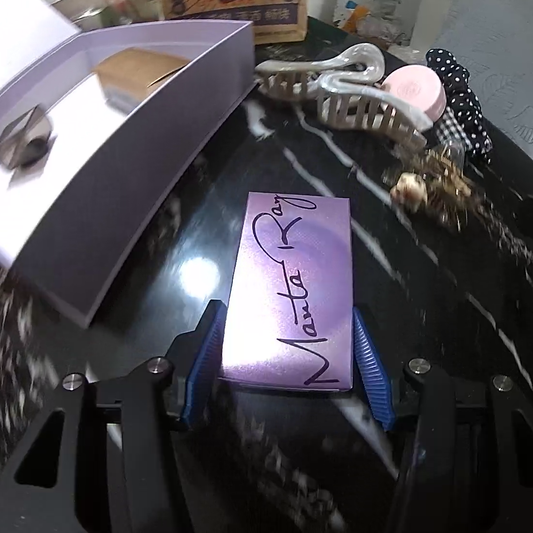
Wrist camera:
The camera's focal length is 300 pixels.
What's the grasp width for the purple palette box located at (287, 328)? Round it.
5 cm
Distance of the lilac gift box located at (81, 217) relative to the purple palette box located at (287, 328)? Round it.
10 cm
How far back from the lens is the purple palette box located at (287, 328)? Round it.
11 cm
